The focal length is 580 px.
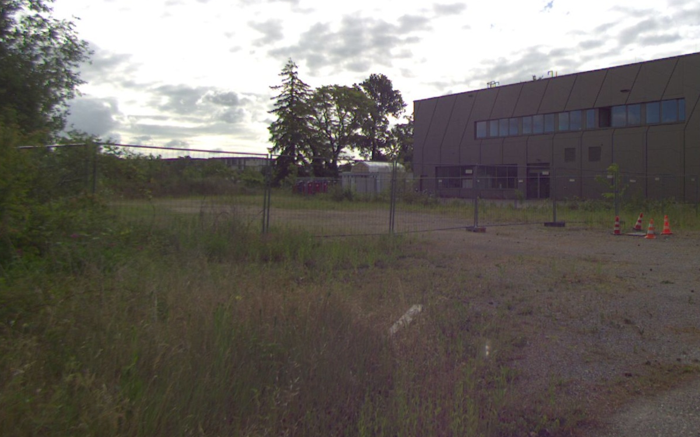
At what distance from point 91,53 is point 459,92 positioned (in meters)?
44.7

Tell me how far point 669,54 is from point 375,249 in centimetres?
3534

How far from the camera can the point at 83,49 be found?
13.5 meters

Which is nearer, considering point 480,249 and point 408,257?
point 408,257

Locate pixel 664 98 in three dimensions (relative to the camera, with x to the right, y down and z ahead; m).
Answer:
(22.09, -8.06, 38.04)

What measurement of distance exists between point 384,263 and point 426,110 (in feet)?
164

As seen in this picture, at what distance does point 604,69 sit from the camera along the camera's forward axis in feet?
137

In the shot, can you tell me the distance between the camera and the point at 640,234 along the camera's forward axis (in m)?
15.4

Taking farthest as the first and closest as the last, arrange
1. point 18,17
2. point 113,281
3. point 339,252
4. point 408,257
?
point 18,17, point 408,257, point 339,252, point 113,281

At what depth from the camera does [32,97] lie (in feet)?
39.2

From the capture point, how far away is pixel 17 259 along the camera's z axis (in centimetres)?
782

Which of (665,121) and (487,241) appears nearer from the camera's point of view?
(487,241)

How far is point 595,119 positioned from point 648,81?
4.90m

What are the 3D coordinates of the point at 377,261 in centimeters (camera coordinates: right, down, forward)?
(52, 75, 1063)

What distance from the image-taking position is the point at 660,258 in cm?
1097

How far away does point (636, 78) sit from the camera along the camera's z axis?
131 ft

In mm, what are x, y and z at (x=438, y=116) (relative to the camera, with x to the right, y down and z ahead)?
(8920, -9870, 57009)

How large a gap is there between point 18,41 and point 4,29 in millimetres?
738

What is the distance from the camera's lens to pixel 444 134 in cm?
5644

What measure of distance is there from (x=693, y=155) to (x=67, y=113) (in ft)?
122

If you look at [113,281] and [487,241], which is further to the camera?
[487,241]

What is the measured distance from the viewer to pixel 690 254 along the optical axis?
37.9ft

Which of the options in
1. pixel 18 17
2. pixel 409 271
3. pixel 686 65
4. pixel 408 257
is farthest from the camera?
pixel 686 65
